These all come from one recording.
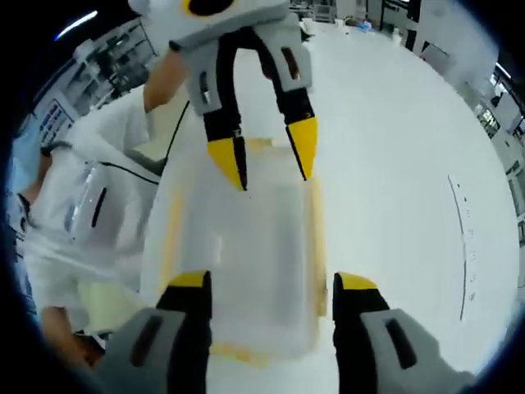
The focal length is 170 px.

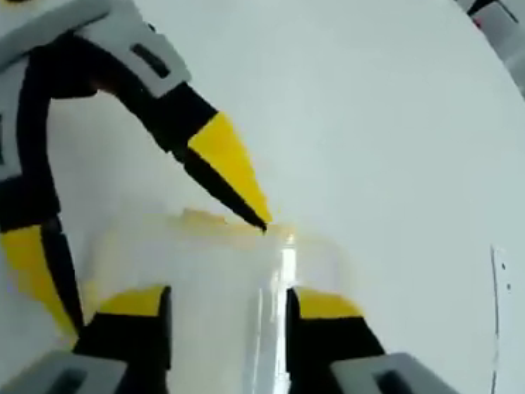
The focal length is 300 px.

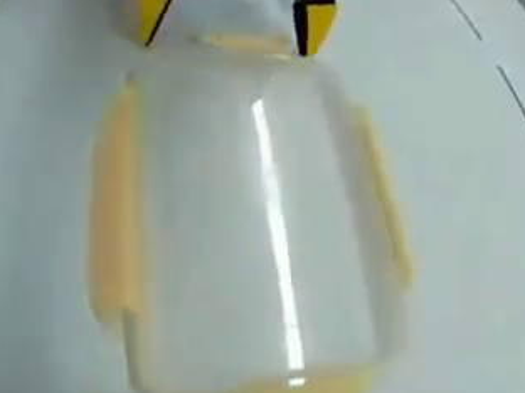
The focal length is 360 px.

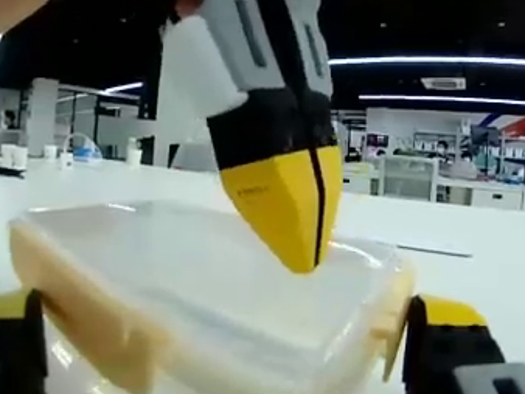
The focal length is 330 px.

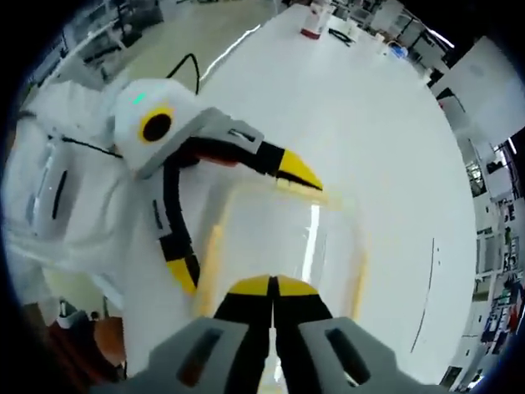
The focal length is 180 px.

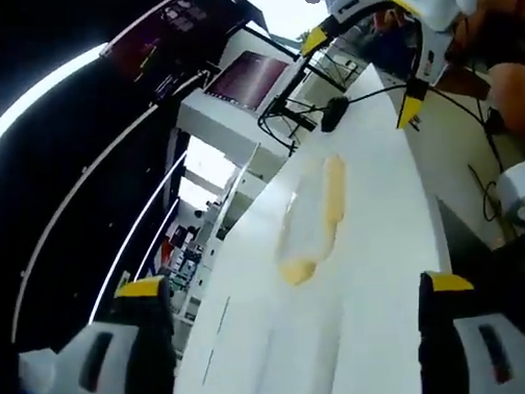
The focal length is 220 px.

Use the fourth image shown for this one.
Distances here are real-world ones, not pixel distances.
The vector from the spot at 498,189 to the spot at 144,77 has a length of 178.6 inches.
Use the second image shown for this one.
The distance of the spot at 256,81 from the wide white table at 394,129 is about 6.9 inches.
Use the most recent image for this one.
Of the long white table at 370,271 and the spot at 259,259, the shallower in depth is the long white table at 370,271.
